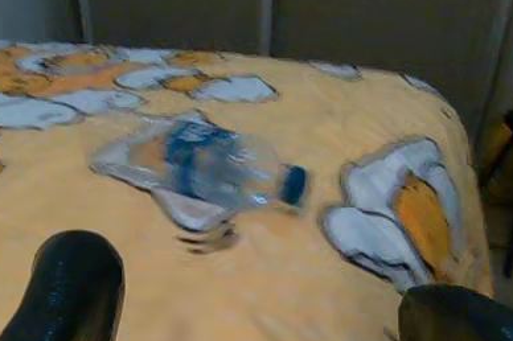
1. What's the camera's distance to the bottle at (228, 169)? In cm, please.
Maybe 41.8 cm.
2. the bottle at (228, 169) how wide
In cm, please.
roughly 6.0 cm
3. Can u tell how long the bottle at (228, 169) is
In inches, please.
I'd say 4.4 in.
